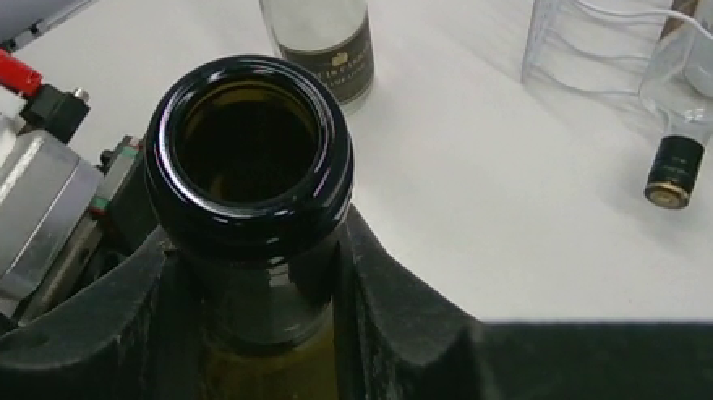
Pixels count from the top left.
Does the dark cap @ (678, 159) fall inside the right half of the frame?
Yes.

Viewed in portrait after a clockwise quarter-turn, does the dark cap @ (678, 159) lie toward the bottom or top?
Bottom.

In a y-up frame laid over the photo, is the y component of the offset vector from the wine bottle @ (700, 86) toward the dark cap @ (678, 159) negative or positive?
Negative.

